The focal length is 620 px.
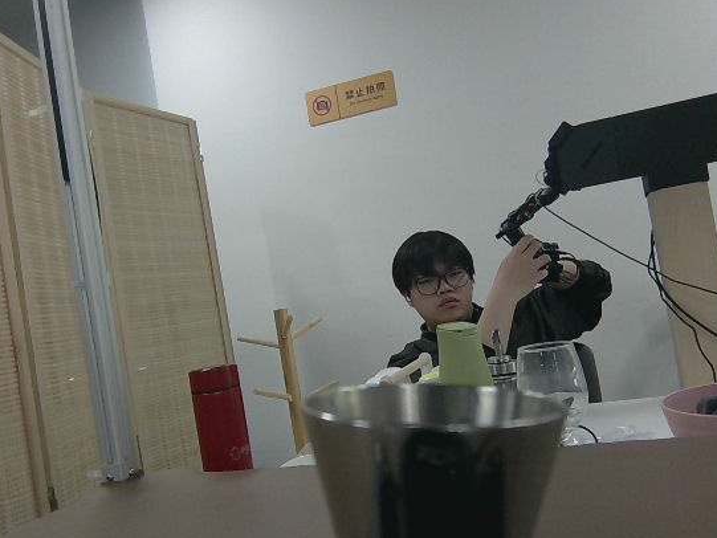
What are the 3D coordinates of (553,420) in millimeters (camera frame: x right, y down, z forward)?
(72, 56, 226)

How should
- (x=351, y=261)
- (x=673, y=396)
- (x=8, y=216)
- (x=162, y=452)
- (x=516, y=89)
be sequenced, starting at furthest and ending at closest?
1. (x=351, y=261)
2. (x=516, y=89)
3. (x=162, y=452)
4. (x=8, y=216)
5. (x=673, y=396)

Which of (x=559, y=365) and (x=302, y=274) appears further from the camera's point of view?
(x=302, y=274)

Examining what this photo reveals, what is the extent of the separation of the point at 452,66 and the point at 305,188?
31.33 inches

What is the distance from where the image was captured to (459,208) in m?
2.519

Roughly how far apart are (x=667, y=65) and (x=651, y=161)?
1.449m

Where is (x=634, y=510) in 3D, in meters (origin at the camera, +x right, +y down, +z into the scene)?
(0.193, 0.170, 0.422)

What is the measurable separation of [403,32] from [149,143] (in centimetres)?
128.0

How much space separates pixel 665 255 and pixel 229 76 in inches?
87.92

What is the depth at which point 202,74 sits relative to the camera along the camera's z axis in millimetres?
2883

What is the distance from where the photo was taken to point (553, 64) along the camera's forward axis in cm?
242.0

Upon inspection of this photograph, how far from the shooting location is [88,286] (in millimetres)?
753

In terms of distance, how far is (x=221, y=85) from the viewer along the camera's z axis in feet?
9.352

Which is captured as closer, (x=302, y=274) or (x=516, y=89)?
(x=516, y=89)

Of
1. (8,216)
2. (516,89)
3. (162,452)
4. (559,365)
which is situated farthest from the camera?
(516,89)

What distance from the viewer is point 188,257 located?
186.2 centimetres

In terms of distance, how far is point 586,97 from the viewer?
2.383 meters

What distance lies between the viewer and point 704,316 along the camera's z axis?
1.082m

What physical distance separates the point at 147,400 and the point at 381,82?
5.375ft

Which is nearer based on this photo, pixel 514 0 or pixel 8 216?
pixel 8 216

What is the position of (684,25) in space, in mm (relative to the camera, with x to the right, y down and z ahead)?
(1209, -902, 2286)

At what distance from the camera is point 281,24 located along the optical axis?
276.5 cm

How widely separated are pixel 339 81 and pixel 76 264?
82.55 inches
